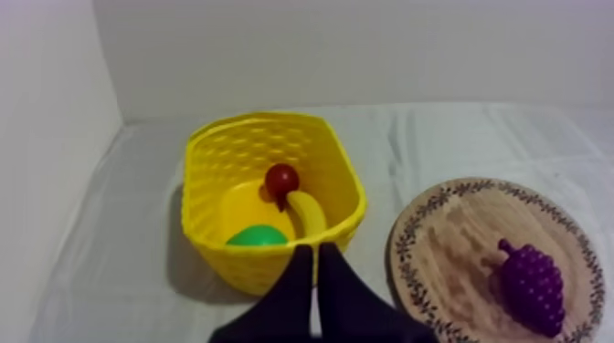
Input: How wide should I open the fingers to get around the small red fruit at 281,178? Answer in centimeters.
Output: 4.1 centimeters
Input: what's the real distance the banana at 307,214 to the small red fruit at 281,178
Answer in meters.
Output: 0.074 meters
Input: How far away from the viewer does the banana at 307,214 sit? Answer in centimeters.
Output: 46.5 centimeters
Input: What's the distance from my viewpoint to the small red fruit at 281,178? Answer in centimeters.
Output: 50.8 centimeters
